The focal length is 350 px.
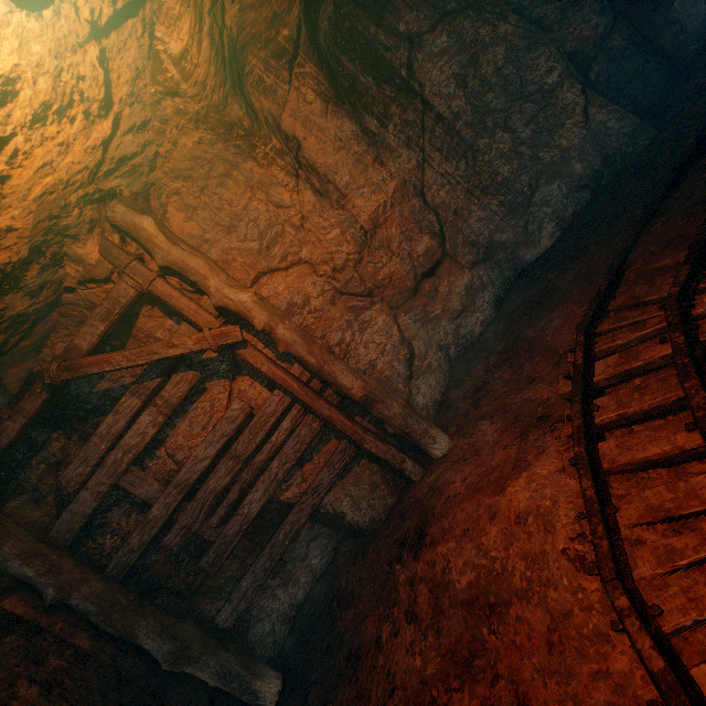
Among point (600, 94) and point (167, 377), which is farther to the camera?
point (600, 94)

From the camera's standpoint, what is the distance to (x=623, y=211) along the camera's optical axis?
4.30 m

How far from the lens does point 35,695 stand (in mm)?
3021

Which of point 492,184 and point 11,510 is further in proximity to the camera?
point 492,184

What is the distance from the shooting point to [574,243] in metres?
4.85

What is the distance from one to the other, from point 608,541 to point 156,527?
14.0 feet

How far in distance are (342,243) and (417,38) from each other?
3051mm

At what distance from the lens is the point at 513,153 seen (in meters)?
5.30

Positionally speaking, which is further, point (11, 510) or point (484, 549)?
point (11, 510)

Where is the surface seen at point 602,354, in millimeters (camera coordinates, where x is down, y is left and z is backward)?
(14, -2188, -3092)

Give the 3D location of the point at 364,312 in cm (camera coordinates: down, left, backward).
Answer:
(-57, -17, -504)

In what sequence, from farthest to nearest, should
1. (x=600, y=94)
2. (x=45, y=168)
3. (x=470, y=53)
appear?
(x=600, y=94)
(x=470, y=53)
(x=45, y=168)

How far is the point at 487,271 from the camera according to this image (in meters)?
5.57

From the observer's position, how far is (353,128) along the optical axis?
4.50 meters

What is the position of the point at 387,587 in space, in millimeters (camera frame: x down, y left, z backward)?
(2289, -339, -3447)

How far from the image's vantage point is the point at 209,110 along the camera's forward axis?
3.52 metres

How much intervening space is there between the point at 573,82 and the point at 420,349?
14.5 feet

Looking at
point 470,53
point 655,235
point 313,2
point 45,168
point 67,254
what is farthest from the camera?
point 470,53

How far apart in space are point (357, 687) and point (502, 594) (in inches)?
65.7

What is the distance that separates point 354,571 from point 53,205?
186 inches

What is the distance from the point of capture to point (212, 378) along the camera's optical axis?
14.4 feet

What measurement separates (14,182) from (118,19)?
4.56ft

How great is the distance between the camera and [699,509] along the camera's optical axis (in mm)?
1789
